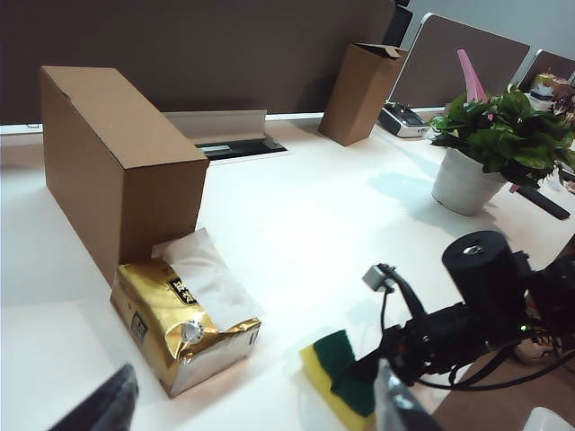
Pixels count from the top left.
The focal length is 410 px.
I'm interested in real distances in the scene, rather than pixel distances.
How much distance lies between the spot at (225,162) and the spot at (294,342), point to point?
43.3 centimeters
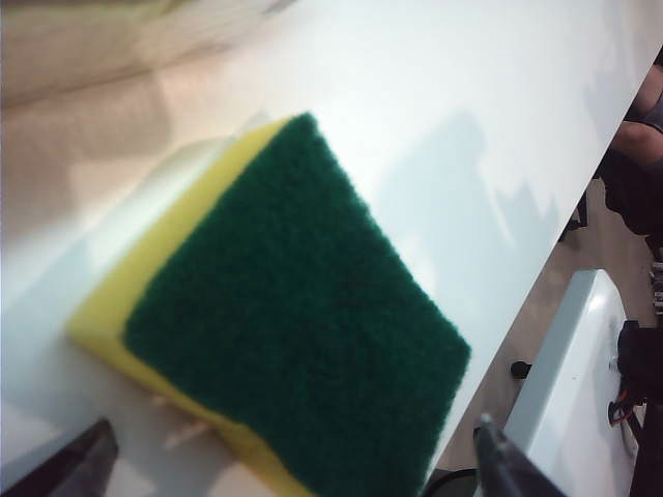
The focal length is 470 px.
How much distance lies between the spot at (230,346) and the spot at (22,148), point to point?
5.9 centimeters
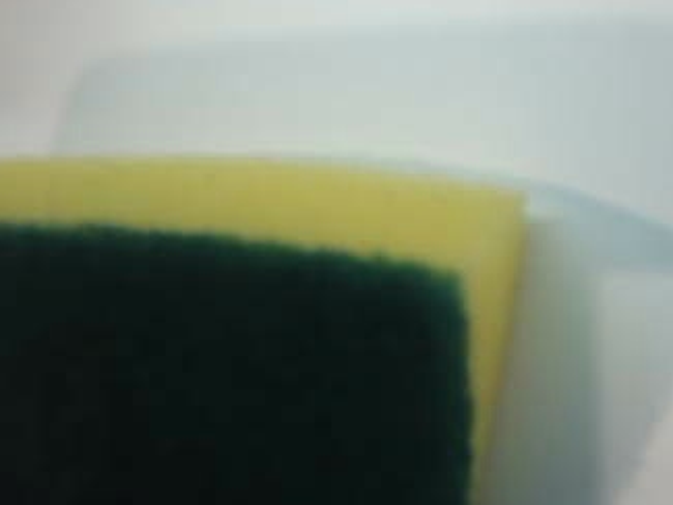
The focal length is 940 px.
How much distance lies between the spot at (255,40) and the spot at (154,52), point to point?
1.6 centimeters
